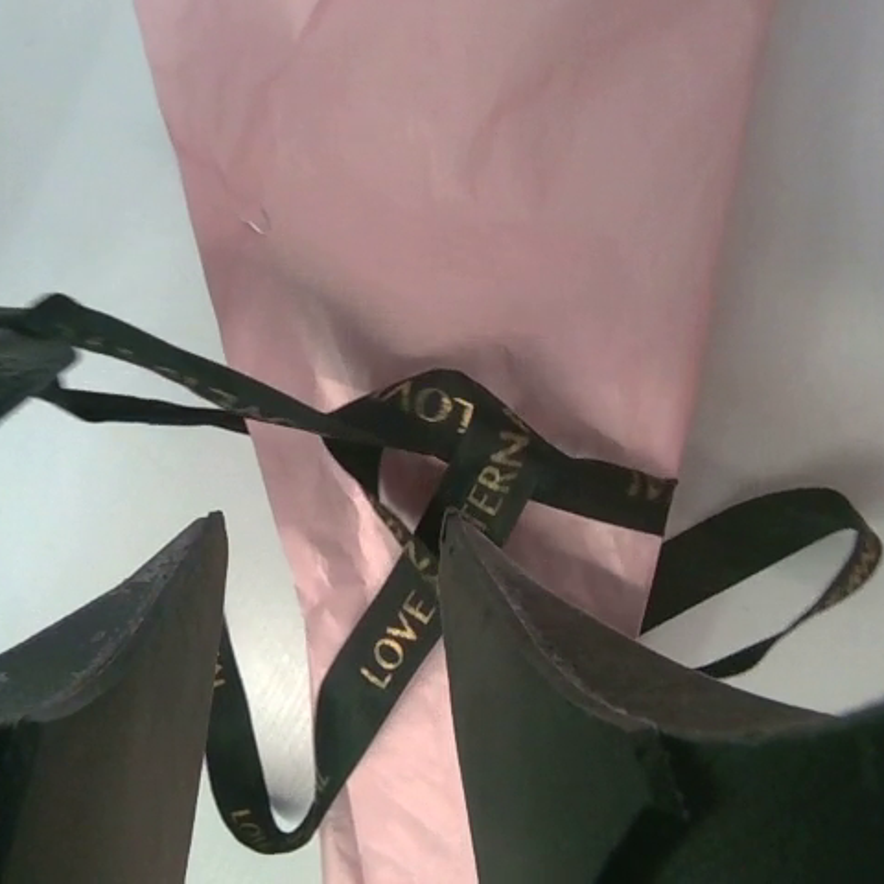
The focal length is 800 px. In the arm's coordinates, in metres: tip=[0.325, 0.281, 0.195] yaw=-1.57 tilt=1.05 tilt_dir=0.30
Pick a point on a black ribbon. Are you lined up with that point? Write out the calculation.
Black ribbon: pixel (770, 535)
Spot straight below the gripper: (551, 521)
Error right in the image ≈ 0.076 m
Error up in the image ≈ -0.004 m
Image right, in the arm's axes = (cos(yaw), sin(yaw)) = (cos(-1.57), sin(-1.57)) = (0.001, -1.000)
Image up, in the arm's axes = (-sin(yaw), cos(yaw)) = (1.000, 0.001)
Move = error right · image right + error up · image up = 0.076 · (0.001, -1.000) + (-0.004) · (1.000, 0.001) = (-0.004, -0.076) m
Target = tip + move = (0.325, 0.281) + (-0.004, -0.076) = (0.321, 0.205) m
Distance to move = √((-0.004)² + (-0.076)²) = 0.076 m
Lined up (within 0.02 m)? 0.076 ≥ 0.02, so no
